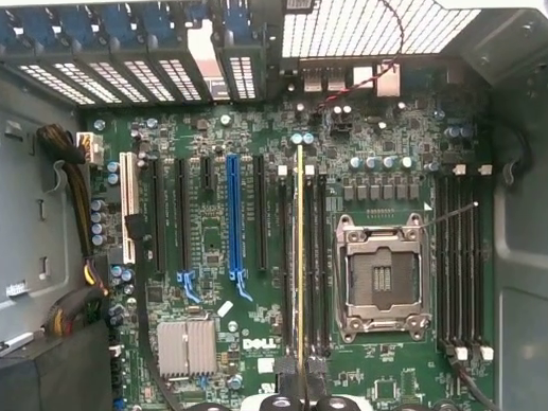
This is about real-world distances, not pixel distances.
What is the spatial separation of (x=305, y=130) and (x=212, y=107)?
7.7cm

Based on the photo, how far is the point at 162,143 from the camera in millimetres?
337

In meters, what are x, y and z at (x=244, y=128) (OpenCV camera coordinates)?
(-0.024, -0.061, 0.337)

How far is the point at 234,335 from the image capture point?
0.333 metres

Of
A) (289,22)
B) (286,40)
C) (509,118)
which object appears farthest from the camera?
(509,118)

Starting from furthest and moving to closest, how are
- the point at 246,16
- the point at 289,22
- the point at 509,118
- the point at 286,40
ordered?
the point at 509,118
the point at 286,40
the point at 289,22
the point at 246,16

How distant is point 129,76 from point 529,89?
0.872 feet

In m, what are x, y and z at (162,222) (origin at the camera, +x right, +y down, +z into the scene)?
(-0.089, 0.014, 0.333)

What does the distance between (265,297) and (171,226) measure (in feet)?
0.311

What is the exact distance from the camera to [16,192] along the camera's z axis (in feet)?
0.821

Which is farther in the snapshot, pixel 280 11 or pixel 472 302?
pixel 472 302

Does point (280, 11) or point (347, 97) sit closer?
point (280, 11)

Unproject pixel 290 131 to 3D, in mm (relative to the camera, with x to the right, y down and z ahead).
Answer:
(14, -58, 337)

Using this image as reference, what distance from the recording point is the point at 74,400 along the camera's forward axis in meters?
0.251

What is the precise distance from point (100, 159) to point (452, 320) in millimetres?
308

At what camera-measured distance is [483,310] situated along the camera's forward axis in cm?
33.1

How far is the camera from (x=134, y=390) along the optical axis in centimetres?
33.1

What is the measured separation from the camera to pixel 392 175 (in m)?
0.336

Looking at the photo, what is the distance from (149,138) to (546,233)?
11.75 inches

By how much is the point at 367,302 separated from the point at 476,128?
16.5cm

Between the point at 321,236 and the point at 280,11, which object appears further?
the point at 321,236

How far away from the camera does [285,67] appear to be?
1.019 ft

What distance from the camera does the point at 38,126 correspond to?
0.280 metres
